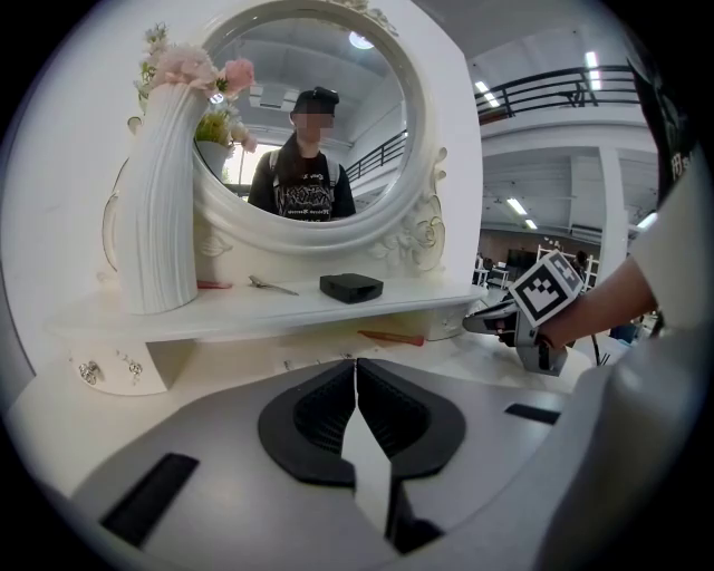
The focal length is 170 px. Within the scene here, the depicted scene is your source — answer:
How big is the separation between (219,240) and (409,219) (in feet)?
1.103

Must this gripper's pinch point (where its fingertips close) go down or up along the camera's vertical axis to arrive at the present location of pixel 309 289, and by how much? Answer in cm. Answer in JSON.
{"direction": "up", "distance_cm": 4.3}

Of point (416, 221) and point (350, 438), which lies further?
point (416, 221)

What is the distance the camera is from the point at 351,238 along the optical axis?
26.6cm

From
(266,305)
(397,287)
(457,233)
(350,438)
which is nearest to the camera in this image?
(350,438)

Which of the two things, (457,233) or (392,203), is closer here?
(392,203)

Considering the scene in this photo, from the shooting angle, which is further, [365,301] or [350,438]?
[365,301]

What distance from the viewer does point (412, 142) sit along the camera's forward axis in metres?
0.295

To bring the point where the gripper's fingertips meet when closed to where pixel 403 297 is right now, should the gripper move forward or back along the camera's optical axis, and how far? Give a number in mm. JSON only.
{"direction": "forward", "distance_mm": 121}

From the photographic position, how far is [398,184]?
0.290 m

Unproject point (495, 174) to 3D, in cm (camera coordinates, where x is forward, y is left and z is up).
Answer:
(227.6, -262.7, 202.2)

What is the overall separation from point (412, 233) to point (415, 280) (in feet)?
0.330

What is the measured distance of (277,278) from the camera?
0.795 ft

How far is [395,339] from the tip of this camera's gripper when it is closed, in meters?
0.185

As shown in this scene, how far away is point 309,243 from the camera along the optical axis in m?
0.239

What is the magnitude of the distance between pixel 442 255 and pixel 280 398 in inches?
17.95

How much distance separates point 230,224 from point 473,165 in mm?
716

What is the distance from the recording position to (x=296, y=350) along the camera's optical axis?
22.5 centimetres

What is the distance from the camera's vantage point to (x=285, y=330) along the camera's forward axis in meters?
0.256

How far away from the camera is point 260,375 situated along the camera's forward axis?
17.1 cm

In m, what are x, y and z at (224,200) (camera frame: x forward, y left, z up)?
(0.171, 0.168, 0.106)

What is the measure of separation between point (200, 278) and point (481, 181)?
85.5 cm

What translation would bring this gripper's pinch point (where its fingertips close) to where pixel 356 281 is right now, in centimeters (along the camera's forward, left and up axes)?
(10.4, 0.7, 5.4)

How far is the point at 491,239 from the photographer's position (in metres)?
4.259

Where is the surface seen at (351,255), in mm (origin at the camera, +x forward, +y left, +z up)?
(293, 6, 46)

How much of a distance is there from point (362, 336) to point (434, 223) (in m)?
0.301

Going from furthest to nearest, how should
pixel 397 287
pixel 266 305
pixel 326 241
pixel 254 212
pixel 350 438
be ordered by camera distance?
pixel 397 287 → pixel 326 241 → pixel 254 212 → pixel 266 305 → pixel 350 438
